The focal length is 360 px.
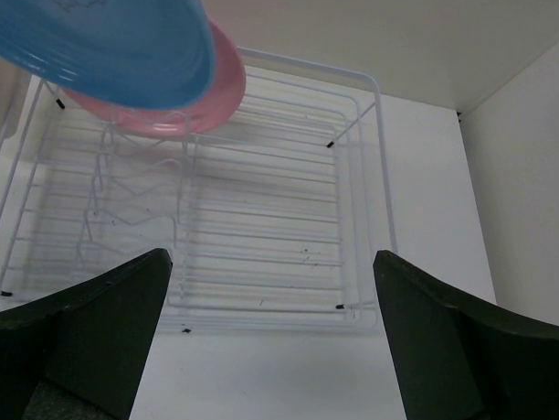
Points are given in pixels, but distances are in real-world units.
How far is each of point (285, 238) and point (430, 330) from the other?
375 millimetres

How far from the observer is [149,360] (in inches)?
14.69

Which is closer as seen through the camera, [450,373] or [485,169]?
[450,373]

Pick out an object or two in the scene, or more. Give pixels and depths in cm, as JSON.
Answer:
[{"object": "pink plate", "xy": [222, 93], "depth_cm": 39.4}, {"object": "rack", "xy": [286, 177], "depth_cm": 49.5}]

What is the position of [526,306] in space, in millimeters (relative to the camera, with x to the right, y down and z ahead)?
(354, 139, 503)

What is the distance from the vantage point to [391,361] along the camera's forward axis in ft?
1.444

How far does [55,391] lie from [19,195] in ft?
1.306

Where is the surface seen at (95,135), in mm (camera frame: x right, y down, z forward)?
(-228, -92, 444)

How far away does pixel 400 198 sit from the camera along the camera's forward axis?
53.7 centimetres

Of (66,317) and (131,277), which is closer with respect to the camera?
(66,317)

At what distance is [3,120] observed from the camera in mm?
352

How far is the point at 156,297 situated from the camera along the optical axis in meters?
0.138

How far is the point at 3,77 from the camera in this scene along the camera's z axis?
338 mm

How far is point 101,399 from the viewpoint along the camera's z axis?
0.100 meters

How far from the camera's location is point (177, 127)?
440 millimetres

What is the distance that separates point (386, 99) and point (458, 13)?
169mm

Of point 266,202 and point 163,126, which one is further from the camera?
point 266,202

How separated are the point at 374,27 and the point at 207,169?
0.956ft
